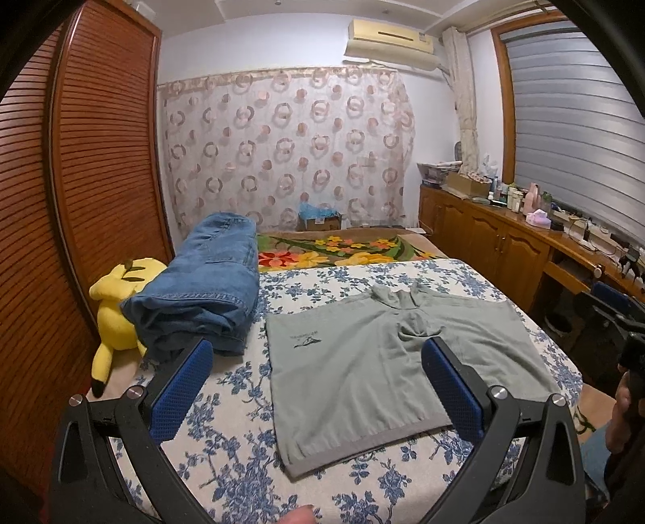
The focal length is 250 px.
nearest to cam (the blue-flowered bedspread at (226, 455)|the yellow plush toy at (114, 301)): blue-flowered bedspread
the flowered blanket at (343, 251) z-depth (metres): 1.33
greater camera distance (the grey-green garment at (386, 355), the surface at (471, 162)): surface at (471, 162)
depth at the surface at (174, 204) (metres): 2.02
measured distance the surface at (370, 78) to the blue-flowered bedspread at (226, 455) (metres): 2.52
